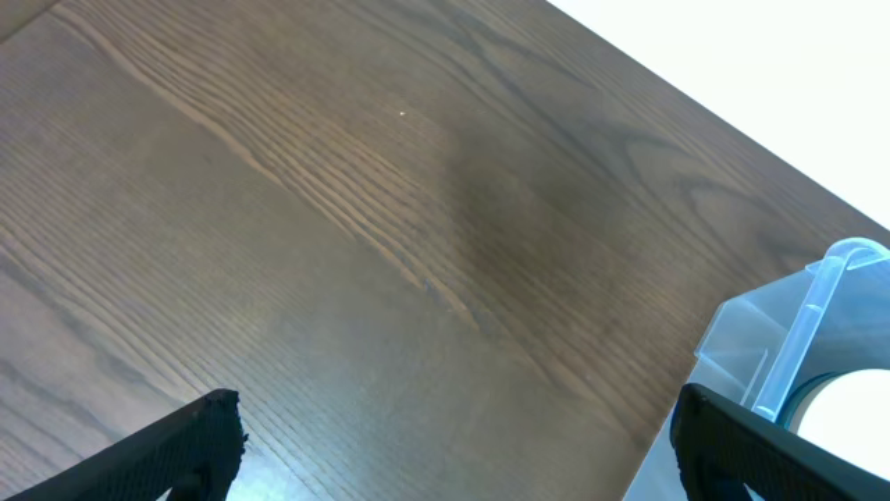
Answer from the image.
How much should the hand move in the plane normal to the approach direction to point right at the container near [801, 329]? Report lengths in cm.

Right by 22.9 cm, then down by 10.0 cm.

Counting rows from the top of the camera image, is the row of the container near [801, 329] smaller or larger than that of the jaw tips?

Smaller.

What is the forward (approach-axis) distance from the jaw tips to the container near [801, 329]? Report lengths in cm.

16.7 cm.

